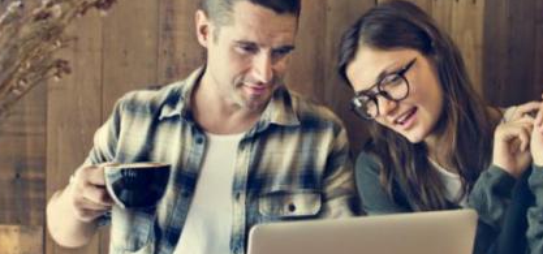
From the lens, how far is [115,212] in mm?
1969

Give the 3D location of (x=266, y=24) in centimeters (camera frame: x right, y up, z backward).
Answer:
(-1, 23, -185)

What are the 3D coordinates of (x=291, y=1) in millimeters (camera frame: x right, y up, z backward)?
(45, 280, -1867)

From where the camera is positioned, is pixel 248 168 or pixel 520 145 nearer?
pixel 520 145

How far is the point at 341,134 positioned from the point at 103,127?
0.58 metres

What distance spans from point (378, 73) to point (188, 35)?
60 cm

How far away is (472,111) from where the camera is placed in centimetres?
184

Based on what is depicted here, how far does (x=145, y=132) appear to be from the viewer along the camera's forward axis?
6.62ft

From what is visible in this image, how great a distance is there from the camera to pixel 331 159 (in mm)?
2004

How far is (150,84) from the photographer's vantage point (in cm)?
219

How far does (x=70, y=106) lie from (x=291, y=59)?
582 millimetres

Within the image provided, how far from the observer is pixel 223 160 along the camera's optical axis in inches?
77.8

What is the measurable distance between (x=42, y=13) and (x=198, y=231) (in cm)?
113

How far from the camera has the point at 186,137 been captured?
198 cm

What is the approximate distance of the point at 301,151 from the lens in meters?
1.99

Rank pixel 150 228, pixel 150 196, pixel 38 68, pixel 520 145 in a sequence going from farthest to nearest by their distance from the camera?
pixel 150 228 > pixel 520 145 > pixel 150 196 > pixel 38 68

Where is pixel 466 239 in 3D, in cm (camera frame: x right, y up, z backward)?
(27, -16, -113)

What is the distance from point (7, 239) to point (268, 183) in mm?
759

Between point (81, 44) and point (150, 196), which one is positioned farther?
point (81, 44)

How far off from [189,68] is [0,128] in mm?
508

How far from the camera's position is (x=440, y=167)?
1.85 meters

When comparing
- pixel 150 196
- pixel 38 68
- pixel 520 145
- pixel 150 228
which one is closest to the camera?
pixel 38 68

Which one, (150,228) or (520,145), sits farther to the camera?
(150,228)
